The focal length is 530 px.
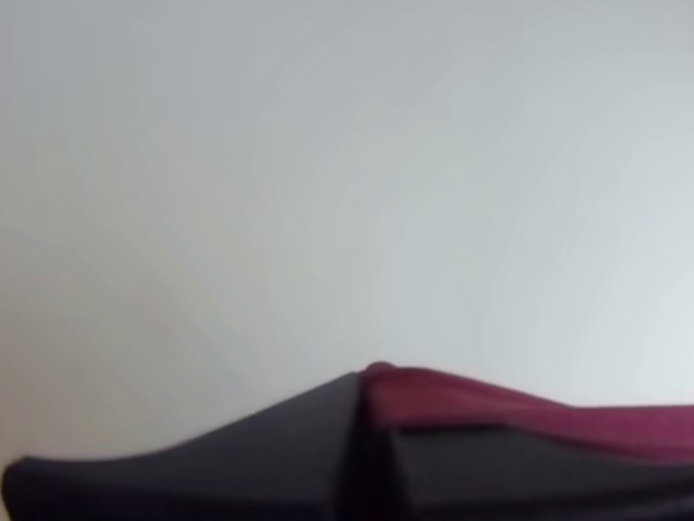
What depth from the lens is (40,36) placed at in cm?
55.3

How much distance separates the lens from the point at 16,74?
1.805 feet

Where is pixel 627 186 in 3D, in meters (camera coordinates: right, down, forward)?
(0.382, -0.100, 0.648)

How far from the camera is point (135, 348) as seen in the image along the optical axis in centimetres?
57.0

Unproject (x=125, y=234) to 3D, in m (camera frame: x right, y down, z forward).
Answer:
(-0.254, -0.029, 0.569)

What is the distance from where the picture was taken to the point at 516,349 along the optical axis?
2.050 feet

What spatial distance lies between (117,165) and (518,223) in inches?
19.07

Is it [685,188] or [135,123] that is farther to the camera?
[685,188]

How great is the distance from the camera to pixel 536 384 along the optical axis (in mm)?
628

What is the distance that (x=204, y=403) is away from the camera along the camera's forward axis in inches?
22.70

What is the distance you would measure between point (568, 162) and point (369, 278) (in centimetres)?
30.2

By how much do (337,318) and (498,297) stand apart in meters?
0.197

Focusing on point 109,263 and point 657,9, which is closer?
point 109,263

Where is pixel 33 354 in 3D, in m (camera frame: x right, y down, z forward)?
(-0.380, 0.115, 0.554)

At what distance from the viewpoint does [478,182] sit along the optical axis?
2.033 feet

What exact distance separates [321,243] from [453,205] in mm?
162

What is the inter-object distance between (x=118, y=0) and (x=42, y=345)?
1.419ft

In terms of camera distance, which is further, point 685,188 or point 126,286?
point 685,188

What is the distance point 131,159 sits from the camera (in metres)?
0.570

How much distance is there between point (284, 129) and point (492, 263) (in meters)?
0.291

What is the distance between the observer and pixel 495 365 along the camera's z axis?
2.036 feet
